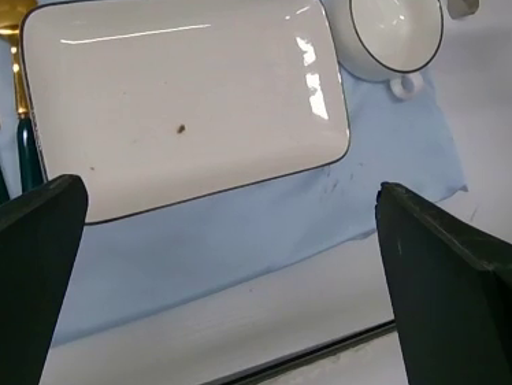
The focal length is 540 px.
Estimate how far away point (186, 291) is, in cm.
41.0
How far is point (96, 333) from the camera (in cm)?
38.1
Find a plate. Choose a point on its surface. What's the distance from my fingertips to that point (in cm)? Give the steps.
Where the fingertips would meet: pixel (227, 190), depth ≈ 14.9 cm
Plate: pixel (171, 97), depth ≈ 41.2 cm
Ahead = object depth - fingertip depth = 41.2 - 14.9 = 26.3 cm
Right of the fingertips ≈ -5.3 cm
Down from the fingertips ≈ -4.1 cm
Total distance = √(ahead² + right² + down²) = √(26.3² + (-5.3)² + (-4.1)²) = 27.1 cm
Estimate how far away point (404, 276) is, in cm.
12.5
